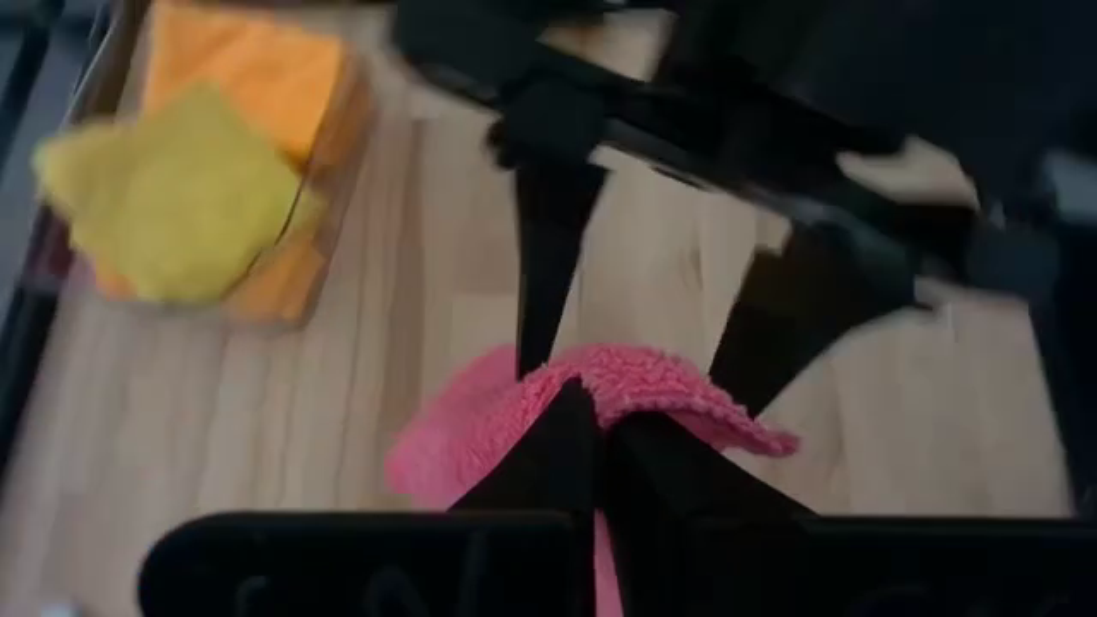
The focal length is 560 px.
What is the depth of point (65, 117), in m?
0.43
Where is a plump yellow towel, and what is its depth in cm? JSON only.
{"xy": [173, 187], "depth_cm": 31.4}
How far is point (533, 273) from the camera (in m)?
0.15
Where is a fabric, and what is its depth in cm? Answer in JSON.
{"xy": [271, 62], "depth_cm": 38.7}
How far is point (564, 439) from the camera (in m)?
0.08
